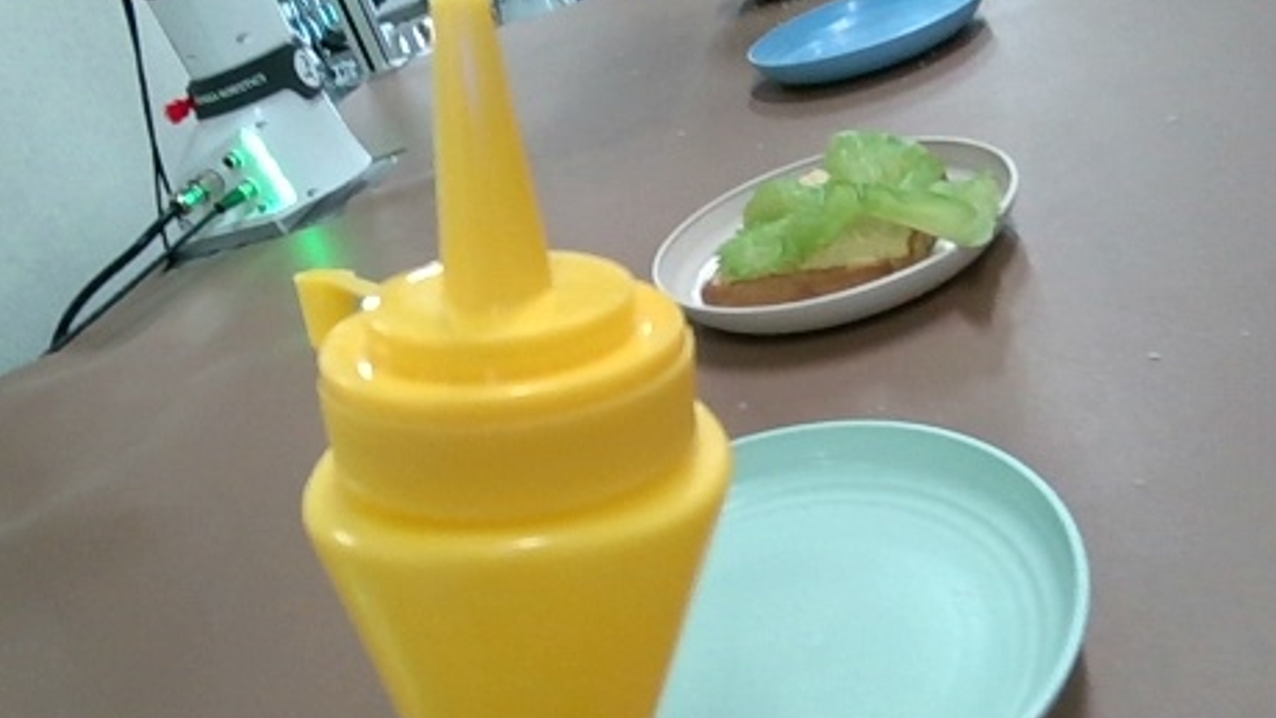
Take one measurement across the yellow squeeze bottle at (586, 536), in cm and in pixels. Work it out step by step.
Physical size ≈ 4.0 cm
Endpoints: (356, 621), (726, 486)
Size in pixels = sqrt((726 - 356)^2 + (621 - 486)^2) = 394 px
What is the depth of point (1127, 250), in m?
0.500
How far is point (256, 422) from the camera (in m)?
0.680
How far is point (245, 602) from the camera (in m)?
0.504
